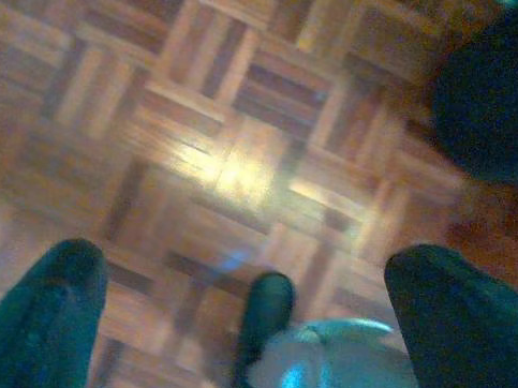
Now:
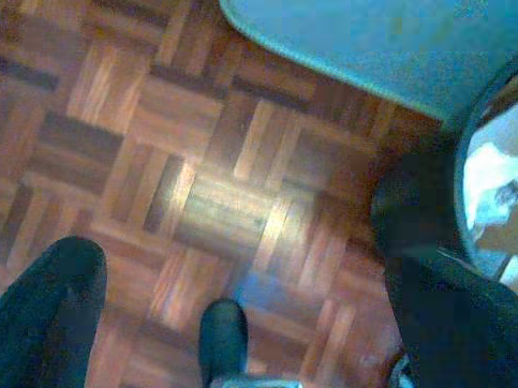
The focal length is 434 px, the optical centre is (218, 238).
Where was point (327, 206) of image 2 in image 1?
[388, 85]
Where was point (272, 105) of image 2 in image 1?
out of view
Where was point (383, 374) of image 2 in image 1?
hidden
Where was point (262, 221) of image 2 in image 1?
[321, 93]
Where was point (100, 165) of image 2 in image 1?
[160, 28]
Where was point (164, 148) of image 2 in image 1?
[227, 15]
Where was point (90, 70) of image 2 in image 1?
out of view
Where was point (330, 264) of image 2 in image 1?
[388, 144]
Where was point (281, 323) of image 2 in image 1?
[336, 200]
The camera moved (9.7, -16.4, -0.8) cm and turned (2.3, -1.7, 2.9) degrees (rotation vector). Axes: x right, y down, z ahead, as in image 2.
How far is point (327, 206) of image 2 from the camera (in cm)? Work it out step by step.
In image 1: (388, 85)
Lens distortion: small
Corrected for the turn = (388, 85) rotated by (-2.3, 1.7, -2.9) degrees = (393, 94)
Disparity in y = 94 - 206 = -112 px
Pixels from centre = 94 - 238 = -144 px
Depth = (focal length * move down - pixels from centre * move ahead) / disparity = (434 * (-16.4) - (-144) * (-0.8)) / (-112) = (-7117.6 - 115.2) / (-112) = -7232.8 / (-112) = 64.6 cm
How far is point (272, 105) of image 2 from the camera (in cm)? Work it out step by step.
In image 1: out of view, so can't triangulate
Depth by eye ~ 64.7 cm
